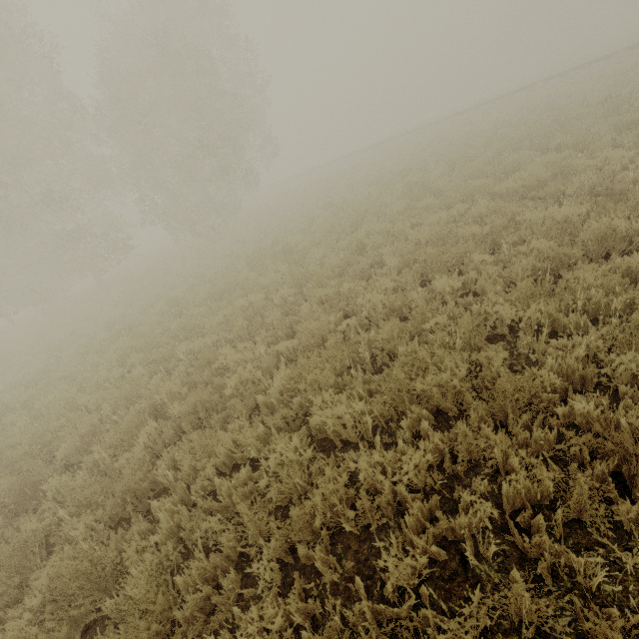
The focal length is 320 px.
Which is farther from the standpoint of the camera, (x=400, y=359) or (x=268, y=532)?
(x=400, y=359)

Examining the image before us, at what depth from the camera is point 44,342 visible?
629 inches

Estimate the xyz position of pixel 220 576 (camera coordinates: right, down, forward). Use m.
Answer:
(-0.99, 2.55, 3.17)

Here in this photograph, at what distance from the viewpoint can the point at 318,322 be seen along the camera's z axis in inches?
239

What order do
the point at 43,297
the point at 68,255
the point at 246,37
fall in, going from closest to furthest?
the point at 68,255
the point at 43,297
the point at 246,37

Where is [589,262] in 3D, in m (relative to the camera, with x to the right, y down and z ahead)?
(4.56, -0.97, 5.39)

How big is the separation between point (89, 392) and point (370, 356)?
22.6 feet

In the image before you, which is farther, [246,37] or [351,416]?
[246,37]

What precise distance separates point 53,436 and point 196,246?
19370mm

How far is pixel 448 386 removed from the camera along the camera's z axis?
3.69 m

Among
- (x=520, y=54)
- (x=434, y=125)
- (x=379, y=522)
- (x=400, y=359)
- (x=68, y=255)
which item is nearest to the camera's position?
(x=379, y=522)

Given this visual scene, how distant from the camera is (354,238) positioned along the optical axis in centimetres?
946

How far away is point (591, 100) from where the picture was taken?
13906 millimetres

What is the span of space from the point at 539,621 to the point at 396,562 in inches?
39.6

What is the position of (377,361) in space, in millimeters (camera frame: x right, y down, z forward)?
(977, 710, 5344)

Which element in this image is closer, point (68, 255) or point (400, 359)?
point (400, 359)

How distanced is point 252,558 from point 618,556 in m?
3.21

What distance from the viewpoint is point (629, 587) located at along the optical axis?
2244mm

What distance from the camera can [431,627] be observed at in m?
2.25

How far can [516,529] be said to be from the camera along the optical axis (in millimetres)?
2506

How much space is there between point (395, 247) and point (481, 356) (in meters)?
5.13

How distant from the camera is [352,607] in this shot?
266 centimetres

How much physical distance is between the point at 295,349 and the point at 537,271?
4600 mm
